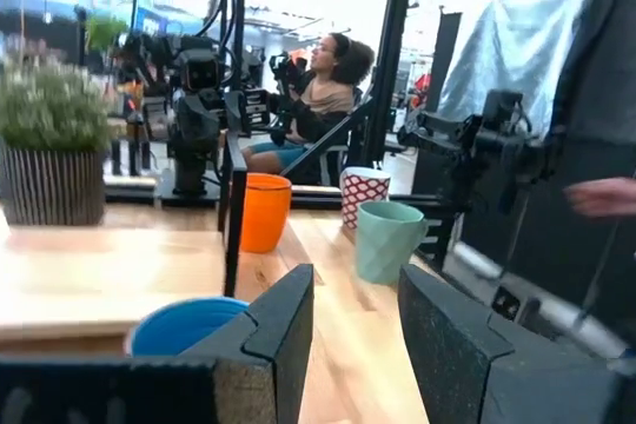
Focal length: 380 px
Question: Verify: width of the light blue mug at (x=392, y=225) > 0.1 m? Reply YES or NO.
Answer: NO

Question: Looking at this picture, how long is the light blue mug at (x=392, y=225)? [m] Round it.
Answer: 0.12 m

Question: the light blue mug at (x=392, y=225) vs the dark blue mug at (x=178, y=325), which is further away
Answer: the light blue mug

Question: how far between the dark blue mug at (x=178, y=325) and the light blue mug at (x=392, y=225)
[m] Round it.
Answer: 0.31 m

